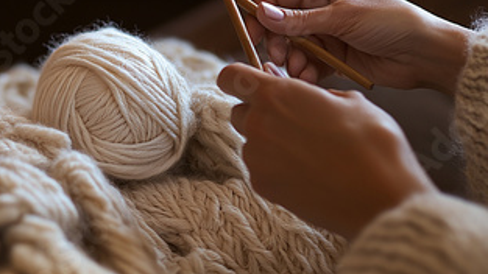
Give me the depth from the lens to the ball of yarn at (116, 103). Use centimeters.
Roughly 74.6 cm from the viewpoint.
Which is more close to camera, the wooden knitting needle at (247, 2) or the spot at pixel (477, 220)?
The spot at pixel (477, 220) is in front.
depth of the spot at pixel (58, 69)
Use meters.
Roughly 0.767 m from the viewpoint.
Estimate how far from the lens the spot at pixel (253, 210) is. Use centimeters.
72.8 cm or so.
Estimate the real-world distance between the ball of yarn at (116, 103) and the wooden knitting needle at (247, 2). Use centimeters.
Around 12.6 cm, point to point.
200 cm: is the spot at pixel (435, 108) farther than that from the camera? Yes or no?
no
